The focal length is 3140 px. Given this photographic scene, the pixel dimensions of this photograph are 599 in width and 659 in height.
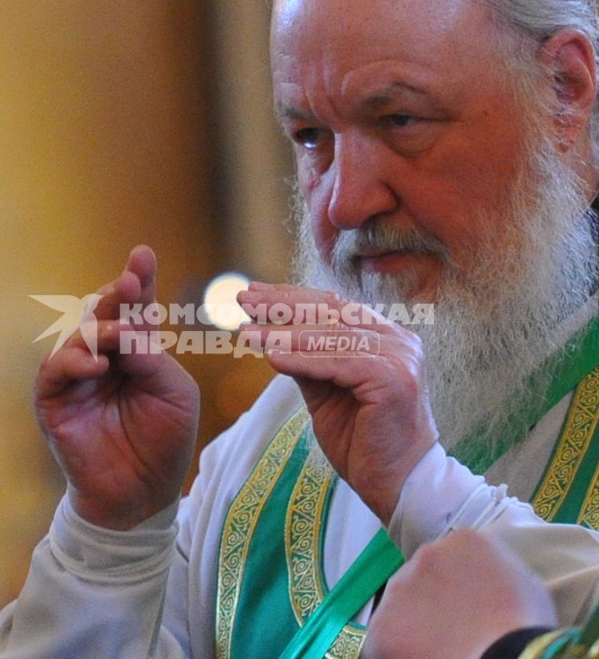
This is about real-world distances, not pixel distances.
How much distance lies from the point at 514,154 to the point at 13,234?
645cm

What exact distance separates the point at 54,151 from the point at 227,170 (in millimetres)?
720

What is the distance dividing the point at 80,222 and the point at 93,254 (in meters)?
0.14

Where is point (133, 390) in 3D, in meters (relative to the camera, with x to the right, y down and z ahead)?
(-0.27, 0.10, 5.01)

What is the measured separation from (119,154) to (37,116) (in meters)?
0.40

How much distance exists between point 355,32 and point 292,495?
87cm

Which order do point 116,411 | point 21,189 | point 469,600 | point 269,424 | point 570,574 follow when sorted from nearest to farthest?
point 469,600 < point 570,574 < point 116,411 < point 269,424 < point 21,189

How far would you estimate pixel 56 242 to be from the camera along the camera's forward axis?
1180 cm

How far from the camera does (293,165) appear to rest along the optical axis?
39.0ft

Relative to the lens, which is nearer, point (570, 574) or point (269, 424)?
point (570, 574)

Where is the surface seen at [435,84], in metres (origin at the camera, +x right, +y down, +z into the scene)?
(0.23, -0.41, 5.25)

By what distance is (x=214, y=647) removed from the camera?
5416mm

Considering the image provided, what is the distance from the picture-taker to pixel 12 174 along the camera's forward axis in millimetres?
11706

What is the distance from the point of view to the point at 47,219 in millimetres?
11787

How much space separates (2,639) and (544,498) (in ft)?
2.98

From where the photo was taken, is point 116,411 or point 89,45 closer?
point 116,411

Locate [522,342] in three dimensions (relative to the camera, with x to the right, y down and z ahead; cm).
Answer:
(38, 2, 541)

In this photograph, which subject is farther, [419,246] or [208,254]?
[208,254]

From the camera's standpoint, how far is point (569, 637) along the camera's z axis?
9.68ft

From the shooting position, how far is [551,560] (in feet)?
13.7

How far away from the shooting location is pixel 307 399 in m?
4.58

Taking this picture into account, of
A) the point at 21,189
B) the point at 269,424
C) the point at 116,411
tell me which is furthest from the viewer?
the point at 21,189

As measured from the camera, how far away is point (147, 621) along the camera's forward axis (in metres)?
5.00
